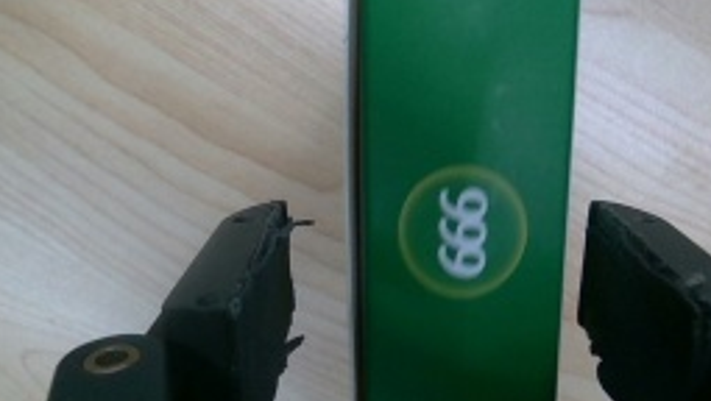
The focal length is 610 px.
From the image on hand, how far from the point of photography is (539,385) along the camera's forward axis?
0.270ft

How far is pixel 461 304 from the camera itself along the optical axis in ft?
0.27

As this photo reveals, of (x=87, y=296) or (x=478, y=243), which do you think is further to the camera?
(x=87, y=296)

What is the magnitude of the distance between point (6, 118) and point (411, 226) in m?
0.19

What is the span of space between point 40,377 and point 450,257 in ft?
0.68

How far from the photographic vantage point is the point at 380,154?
7.9 cm

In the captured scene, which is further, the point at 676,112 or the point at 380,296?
the point at 676,112

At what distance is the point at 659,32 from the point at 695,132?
38 millimetres

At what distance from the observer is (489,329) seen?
8.2cm

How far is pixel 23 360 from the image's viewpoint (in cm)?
24.0

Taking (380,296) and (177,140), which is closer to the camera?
(380,296)

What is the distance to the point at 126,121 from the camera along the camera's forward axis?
0.733 feet

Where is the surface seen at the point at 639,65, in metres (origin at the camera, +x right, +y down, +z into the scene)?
(0.100, -0.048, 0.208)

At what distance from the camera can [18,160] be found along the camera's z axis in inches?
8.98

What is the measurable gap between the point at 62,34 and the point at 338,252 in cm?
12.5

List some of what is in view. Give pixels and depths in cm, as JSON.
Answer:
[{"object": "green carton", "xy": [467, 215], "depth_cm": 8.8}]

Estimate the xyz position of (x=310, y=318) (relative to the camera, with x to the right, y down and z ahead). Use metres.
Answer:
(-0.017, 0.045, 0.230)

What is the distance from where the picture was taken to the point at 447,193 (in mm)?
81
